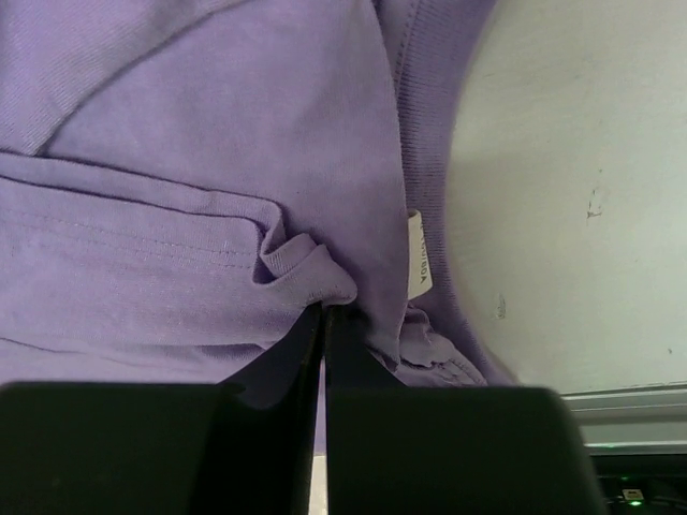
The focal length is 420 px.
sensor-to-surface at 582,24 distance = 3.7 inches
camera depth of the surface at 662,188 = 4.5 inches
the surface at 394,48 distance from lens = 3.9 inches
depth at the surface at 186,91 = 4.4 inches
the surface at 588,418 depth estimate = 7.4 inches
